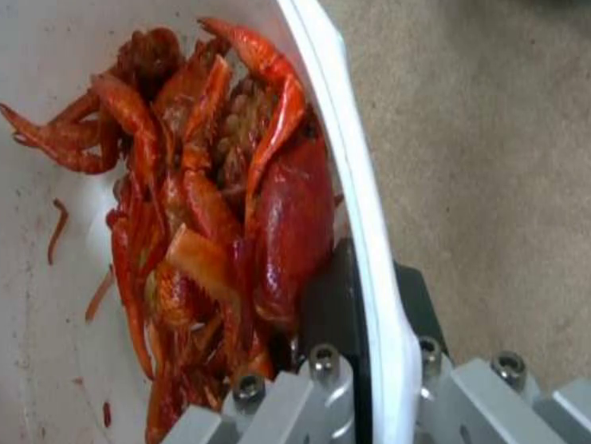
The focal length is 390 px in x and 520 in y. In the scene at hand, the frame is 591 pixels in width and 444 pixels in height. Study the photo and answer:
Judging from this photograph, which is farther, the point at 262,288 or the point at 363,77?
the point at 363,77

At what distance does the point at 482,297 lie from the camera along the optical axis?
2.084 ft

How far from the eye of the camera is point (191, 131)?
0.507 ft

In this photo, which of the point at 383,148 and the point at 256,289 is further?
the point at 383,148

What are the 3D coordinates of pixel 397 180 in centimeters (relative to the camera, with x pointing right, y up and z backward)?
(19.1, 5.7, -71.0)

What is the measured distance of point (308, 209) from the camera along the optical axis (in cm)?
12.5

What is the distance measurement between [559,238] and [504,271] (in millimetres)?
89

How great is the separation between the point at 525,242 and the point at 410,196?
7.82 inches

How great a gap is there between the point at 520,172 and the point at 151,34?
0.604 metres

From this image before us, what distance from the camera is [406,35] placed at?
70.0cm

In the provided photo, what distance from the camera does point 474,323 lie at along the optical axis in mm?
643

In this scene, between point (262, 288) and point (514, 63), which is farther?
point (514, 63)

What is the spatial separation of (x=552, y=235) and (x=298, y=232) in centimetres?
61.0

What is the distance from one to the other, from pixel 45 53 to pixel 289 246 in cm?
14.2

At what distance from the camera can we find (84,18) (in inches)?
7.07

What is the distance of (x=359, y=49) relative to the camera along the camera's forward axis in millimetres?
745

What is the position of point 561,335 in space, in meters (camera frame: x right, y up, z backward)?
(0.418, -0.134, -0.577)

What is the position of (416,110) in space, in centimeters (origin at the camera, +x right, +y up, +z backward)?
(22.1, 15.1, -69.1)

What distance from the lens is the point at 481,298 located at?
2.088 ft

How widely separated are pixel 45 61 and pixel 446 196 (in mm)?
611

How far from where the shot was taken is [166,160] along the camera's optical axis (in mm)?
161
